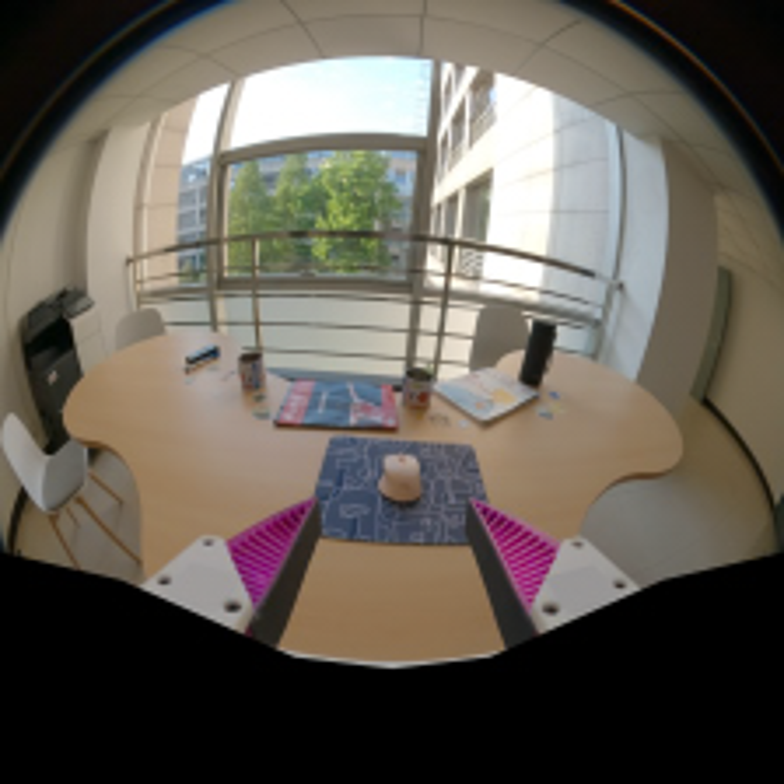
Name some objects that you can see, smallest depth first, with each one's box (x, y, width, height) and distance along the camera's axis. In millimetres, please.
1. dark blue patterned placemat: [315, 438, 171, 108]; 516 mm
2. printed mug: [402, 368, 32, 42]; 723 mm
3. red and blue magazine: [276, 382, 123, 48]; 730 mm
4. printed mug: [238, 350, 28, 42]; 744 mm
5. white magazine: [434, 368, 105, 56]; 832 mm
6. black bottle: [518, 322, 38, 66]; 861 mm
7. white chair: [469, 304, 59, 67]; 1603 mm

